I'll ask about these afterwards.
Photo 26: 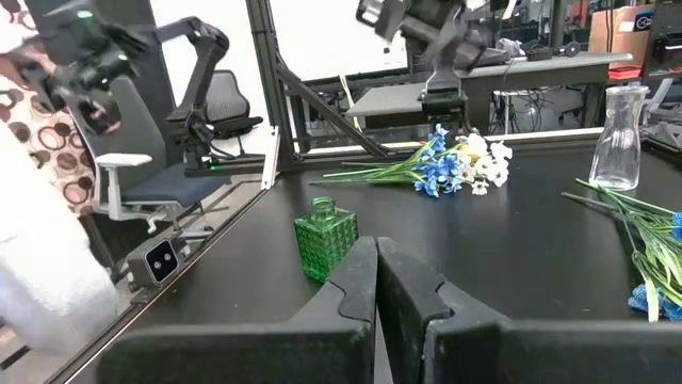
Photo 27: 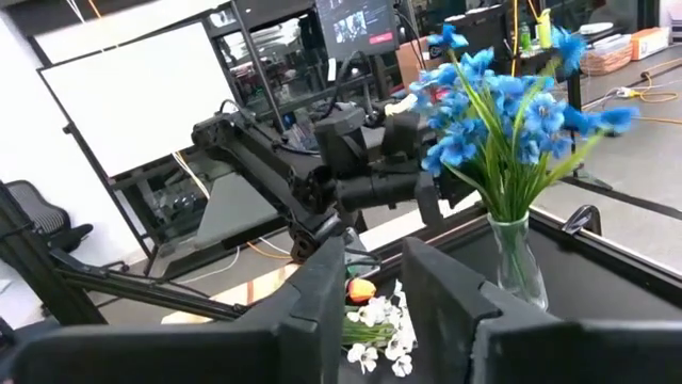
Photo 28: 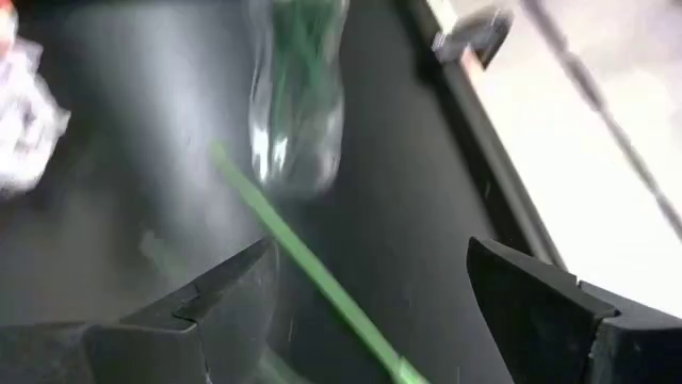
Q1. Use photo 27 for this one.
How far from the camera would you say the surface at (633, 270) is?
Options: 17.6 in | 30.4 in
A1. 17.6 in

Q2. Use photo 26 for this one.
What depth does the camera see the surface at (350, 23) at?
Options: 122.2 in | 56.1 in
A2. 122.2 in

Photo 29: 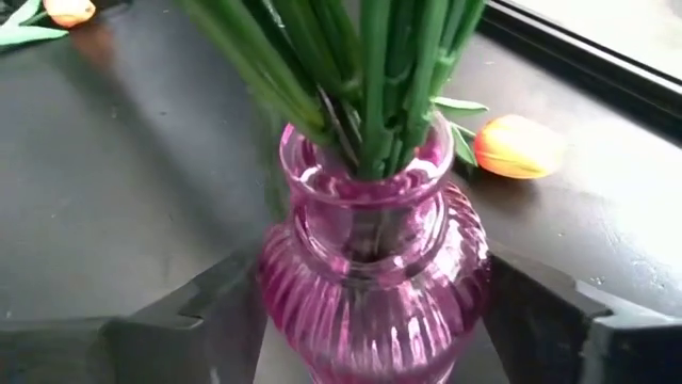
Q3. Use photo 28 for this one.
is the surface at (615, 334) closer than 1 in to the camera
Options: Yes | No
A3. No

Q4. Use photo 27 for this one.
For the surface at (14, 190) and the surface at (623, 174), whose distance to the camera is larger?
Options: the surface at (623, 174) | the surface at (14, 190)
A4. the surface at (14, 190)

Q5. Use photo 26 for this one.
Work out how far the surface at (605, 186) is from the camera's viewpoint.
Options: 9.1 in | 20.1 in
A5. 20.1 in

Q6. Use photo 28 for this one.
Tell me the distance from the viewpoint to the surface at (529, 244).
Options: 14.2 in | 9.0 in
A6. 9.0 in

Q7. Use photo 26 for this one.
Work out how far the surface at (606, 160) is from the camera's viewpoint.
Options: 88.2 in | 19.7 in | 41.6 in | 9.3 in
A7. 19.7 in

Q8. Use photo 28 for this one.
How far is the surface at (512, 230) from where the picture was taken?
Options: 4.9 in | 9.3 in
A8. 9.3 in

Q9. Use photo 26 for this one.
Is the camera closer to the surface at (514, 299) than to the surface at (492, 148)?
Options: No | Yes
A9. Yes

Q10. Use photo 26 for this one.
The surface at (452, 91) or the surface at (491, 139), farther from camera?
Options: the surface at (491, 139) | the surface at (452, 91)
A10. the surface at (491, 139)

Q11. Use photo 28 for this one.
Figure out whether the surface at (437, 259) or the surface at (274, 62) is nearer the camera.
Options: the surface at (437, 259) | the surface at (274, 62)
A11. the surface at (274, 62)

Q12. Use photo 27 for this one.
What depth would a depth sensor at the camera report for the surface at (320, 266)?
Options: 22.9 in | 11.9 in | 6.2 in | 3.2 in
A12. 3.2 in

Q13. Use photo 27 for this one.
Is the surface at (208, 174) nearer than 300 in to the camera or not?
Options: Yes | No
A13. Yes

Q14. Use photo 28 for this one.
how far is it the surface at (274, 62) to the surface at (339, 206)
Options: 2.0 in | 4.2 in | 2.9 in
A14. 4.2 in

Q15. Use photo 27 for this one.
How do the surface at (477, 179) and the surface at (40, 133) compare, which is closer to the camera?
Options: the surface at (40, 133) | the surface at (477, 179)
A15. the surface at (477, 179)

